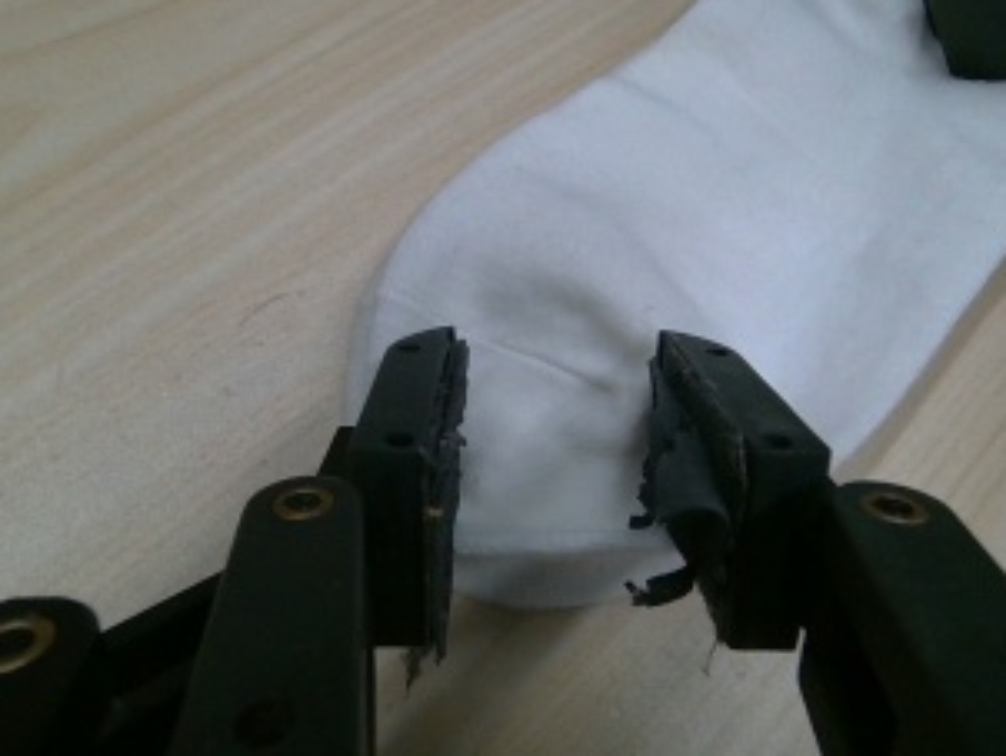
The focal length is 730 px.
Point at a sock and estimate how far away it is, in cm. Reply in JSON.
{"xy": [754, 208], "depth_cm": 13.6}
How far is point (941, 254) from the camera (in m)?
0.133
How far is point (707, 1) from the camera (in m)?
0.166
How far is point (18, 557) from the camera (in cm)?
10.1
